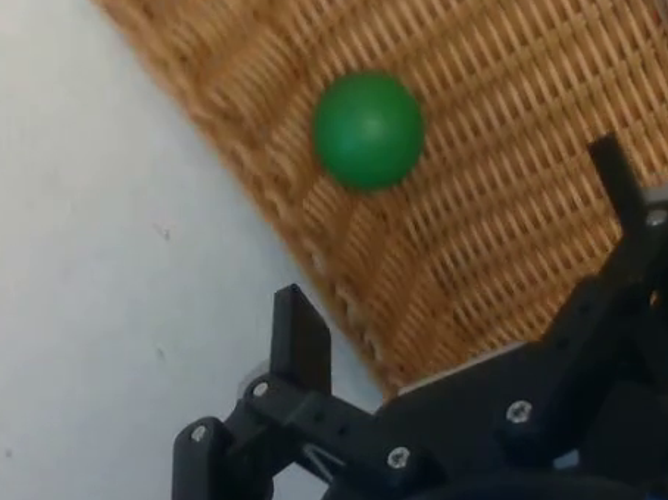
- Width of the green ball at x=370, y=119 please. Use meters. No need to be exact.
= 0.04
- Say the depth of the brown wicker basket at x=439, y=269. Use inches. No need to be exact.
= 16
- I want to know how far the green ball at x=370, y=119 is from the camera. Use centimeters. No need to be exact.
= 33
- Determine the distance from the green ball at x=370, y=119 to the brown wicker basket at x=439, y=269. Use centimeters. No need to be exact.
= 9
